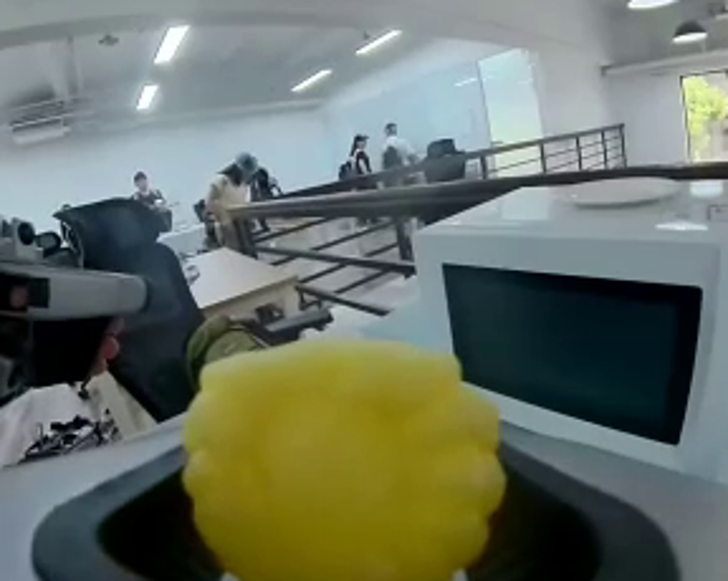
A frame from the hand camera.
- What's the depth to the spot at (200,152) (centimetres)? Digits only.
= 579
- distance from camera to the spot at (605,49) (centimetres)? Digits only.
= 506
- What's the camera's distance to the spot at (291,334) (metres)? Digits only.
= 1.21
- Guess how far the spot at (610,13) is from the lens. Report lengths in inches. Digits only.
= 190
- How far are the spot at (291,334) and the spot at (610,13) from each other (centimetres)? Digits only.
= 746
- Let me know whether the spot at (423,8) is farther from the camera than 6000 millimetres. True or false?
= false
